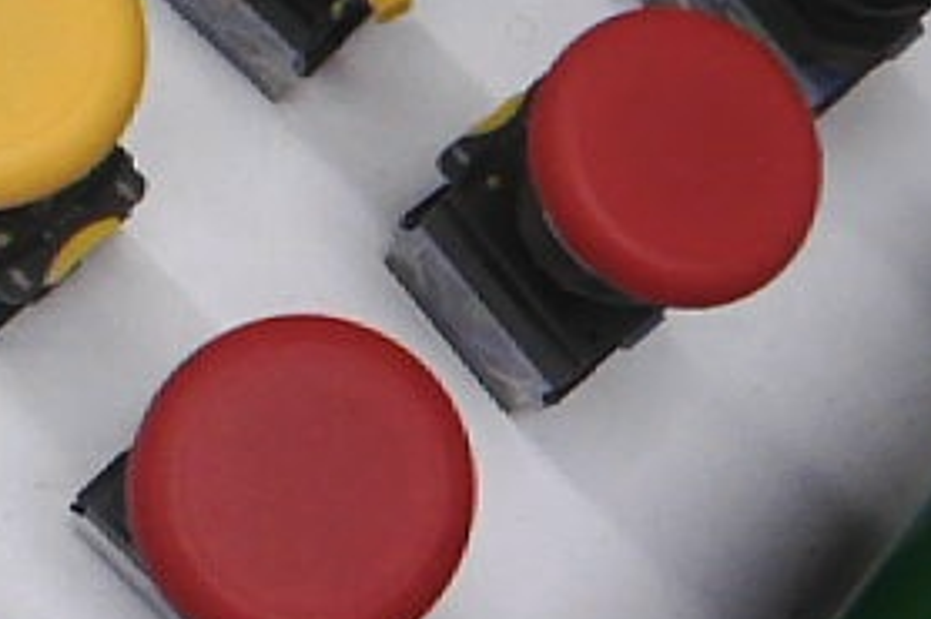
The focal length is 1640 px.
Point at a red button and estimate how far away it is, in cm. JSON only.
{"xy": [299, 480], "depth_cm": 17.8}
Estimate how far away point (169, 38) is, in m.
0.263
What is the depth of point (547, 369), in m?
0.241
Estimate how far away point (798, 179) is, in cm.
20.4
